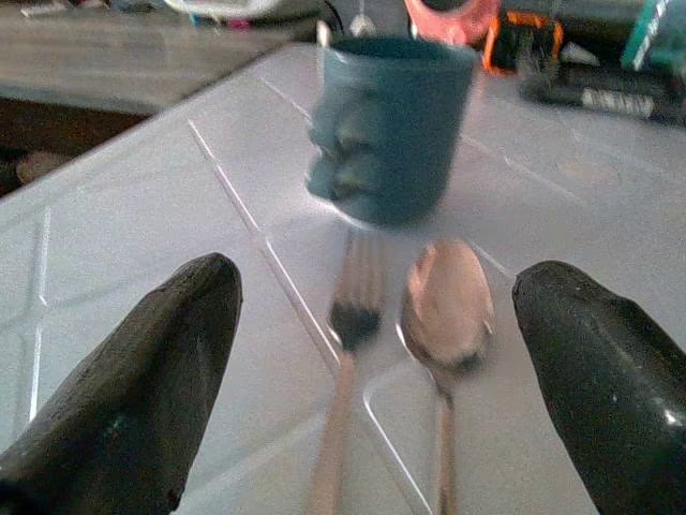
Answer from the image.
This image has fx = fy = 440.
Operator: Of the spot at [390, 121] and the spot at [172, 149], which lies nearer to the camera?
Robot: The spot at [390, 121].
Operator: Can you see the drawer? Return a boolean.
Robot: False
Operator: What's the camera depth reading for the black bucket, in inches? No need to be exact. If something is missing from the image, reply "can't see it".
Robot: can't see it
Operator: Say how far the spot at [545, 156] is from the spot at [553, 63]. Give it in inches. No need to be exact.
Robot: 7 inches.
Operator: Find the fork. Give the pixel, then the depth in inches. If something is missing from the image, reply "can't see it".
Robot: [349, 323], 7 inches
Operator: At what distance from the camera does the spoon appear, in inches? No need to be exact. If something is missing from the image, reply "can't see it".
Robot: 7 inches.
